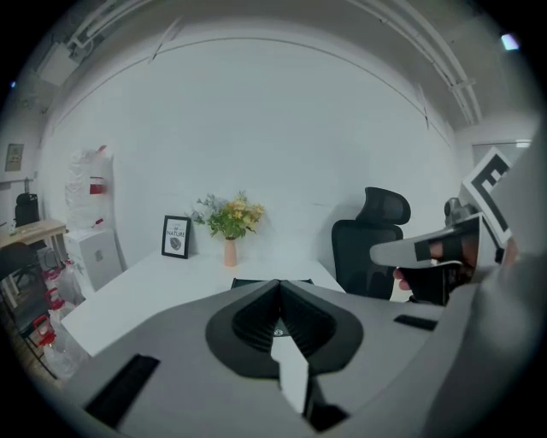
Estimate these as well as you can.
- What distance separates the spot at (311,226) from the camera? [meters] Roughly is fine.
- It's roughly 0.67 meters from the lens.
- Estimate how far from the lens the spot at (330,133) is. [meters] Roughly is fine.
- Estimated at 0.59 meters.
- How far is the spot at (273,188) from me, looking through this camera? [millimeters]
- I'd say 607 millimeters.
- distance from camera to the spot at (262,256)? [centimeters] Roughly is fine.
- 66 centimeters from the camera.
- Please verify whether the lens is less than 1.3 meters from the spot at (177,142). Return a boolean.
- True
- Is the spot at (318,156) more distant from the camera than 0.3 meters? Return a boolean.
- True
